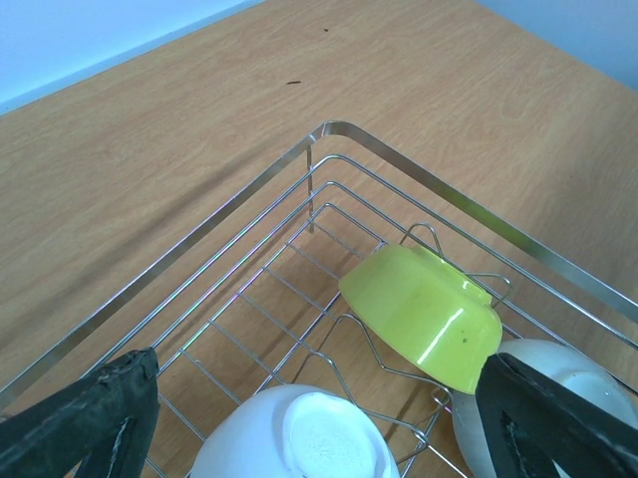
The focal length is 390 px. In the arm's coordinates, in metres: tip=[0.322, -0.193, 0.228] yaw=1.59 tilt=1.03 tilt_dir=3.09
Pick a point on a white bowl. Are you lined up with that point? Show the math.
White bowl: at (299, 438)
Going straight down, the gripper lands at: (292, 426)
Error right in the picture ≈ 0.004 m
Error up in the picture ≈ -0.005 m
Picture right, in the arm's axes = (cos(yaw), sin(yaw)) = (cos(1.59), sin(1.59)) = (-0.019, 1.000)
Picture up, in the arm's axes = (-sin(yaw), cos(yaw)) = (-1.000, -0.019)
Move = error right · picture right + error up · picture up = 0.004 · (-0.019, 1.000) + (-0.005) · (-1.000, -0.019) = (0.005, 0.004) m
New position = tip + move = (0.322, -0.193) + (0.005, 0.004) = (0.327, -0.189) m
Distance to move = √(0.005² + 0.004²) = 0.006 m
Lined up (within 0.02 m)? 0.006 < 0.02, so yes
